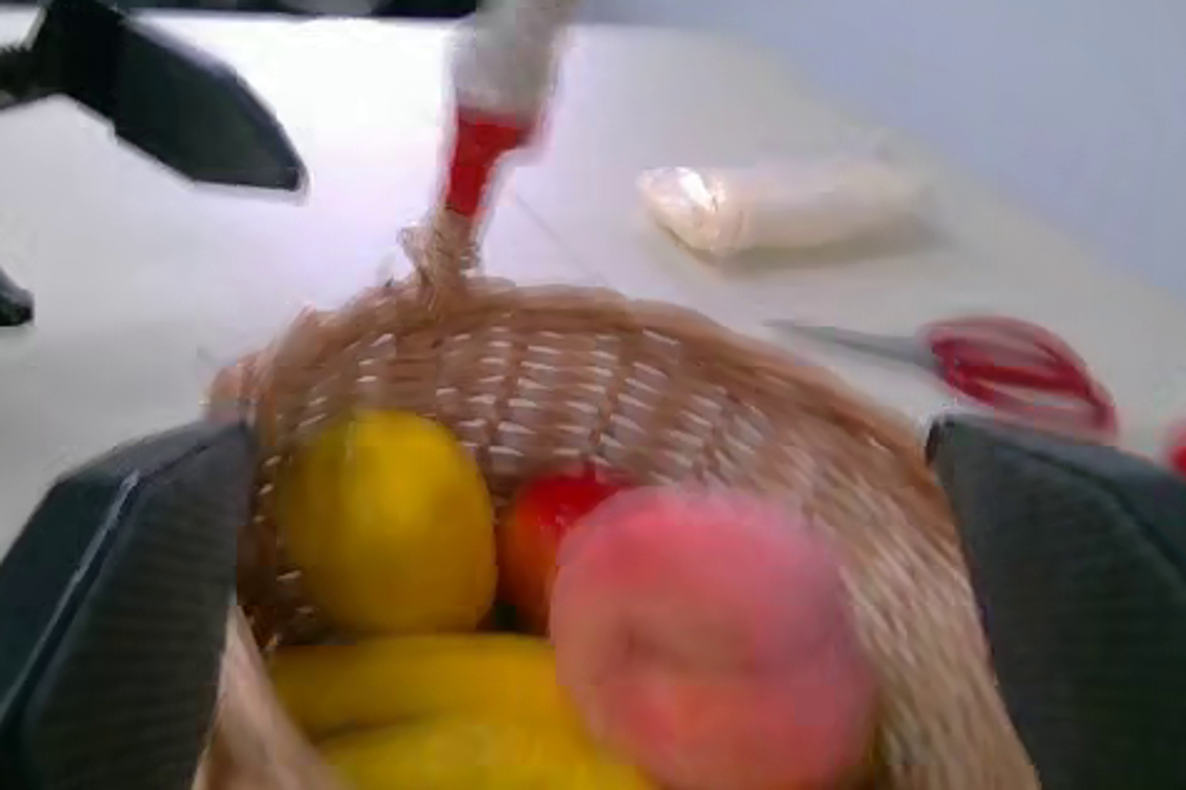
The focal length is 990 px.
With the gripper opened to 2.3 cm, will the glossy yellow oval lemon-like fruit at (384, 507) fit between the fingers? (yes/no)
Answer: no
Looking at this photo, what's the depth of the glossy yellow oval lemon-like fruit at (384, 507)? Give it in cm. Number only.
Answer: 22.8
